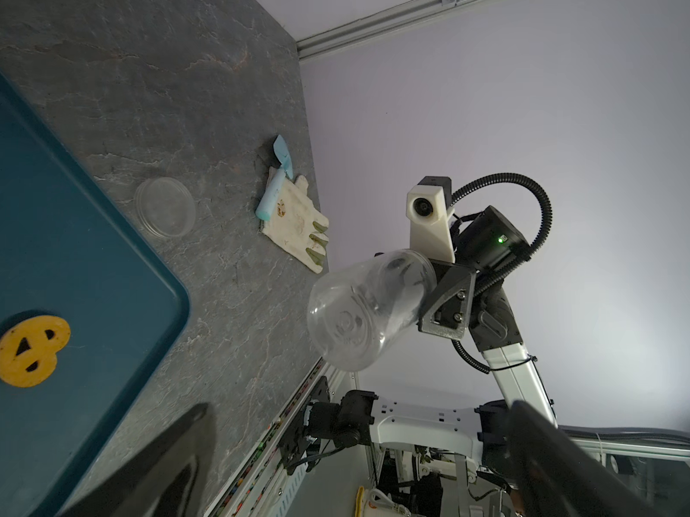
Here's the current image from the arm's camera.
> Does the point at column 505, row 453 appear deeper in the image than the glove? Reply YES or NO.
NO.
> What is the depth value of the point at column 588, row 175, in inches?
24.6
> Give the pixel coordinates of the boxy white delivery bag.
Boxy white delivery bag not found.
